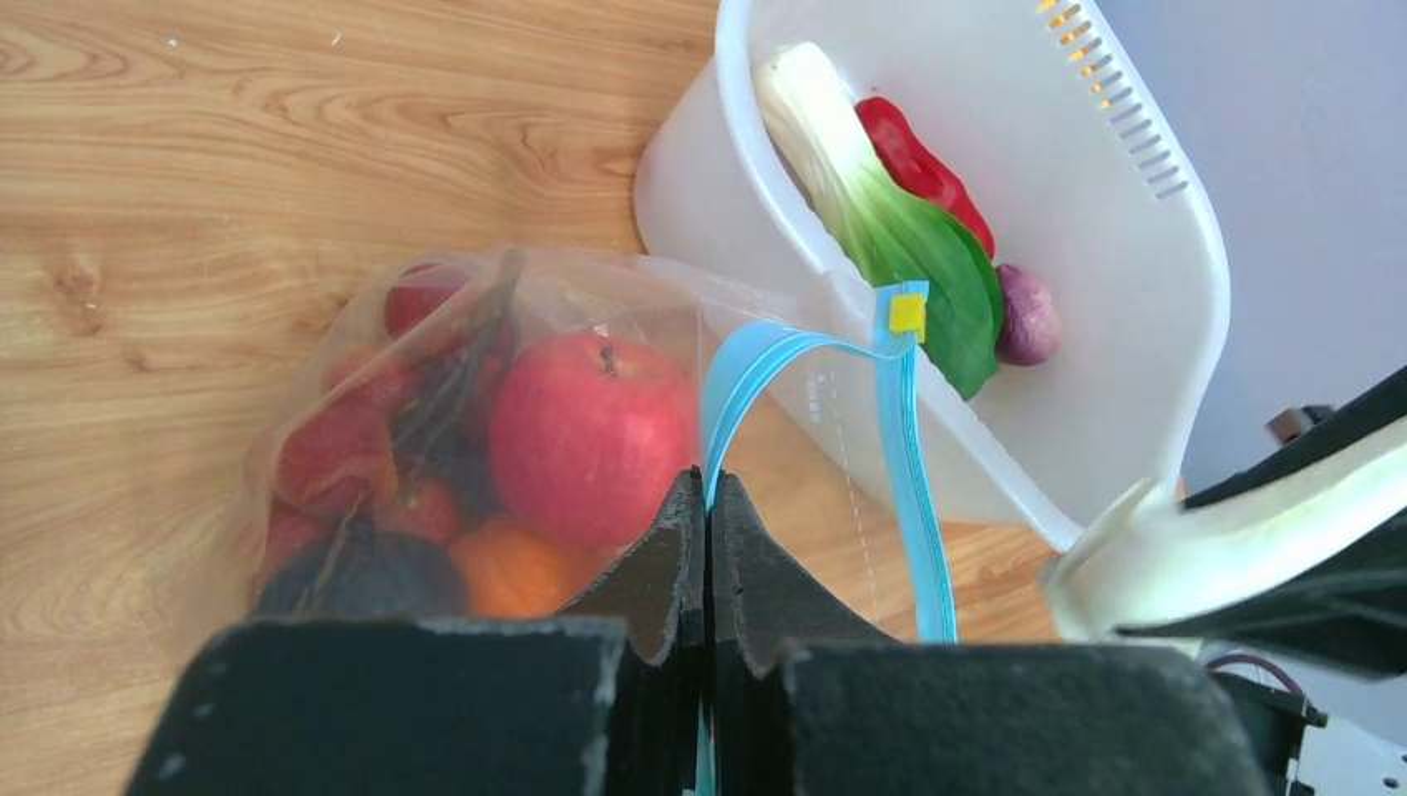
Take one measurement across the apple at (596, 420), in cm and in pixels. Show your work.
Actual size: about 7.1 cm
Endpoints: (557, 539), (624, 339)
Apparent size = sqrt((624 - 557)^2 + (539 - 339)^2) = 211 px
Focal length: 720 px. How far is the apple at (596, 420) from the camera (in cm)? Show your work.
Distance = focal length * actual size / apparent size = 720 * 7.1 / 211 = 24.2 cm
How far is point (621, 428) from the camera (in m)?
0.229
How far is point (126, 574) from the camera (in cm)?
26.8
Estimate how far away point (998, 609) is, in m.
0.509
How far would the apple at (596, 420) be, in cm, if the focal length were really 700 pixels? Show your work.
Distance = focal length * actual size / apparent size = 700 * 7.1 / 211 = 23.6 cm
